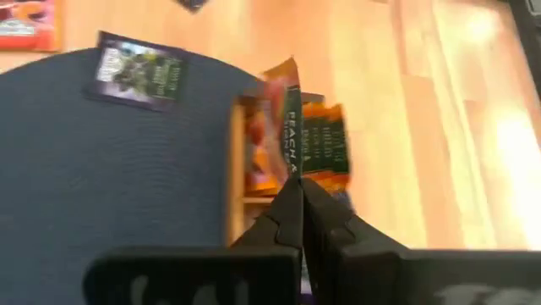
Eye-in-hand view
the black sachet located at (140, 69) distance from lens	24.8 cm
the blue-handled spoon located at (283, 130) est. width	no blue-handled spoon in this image
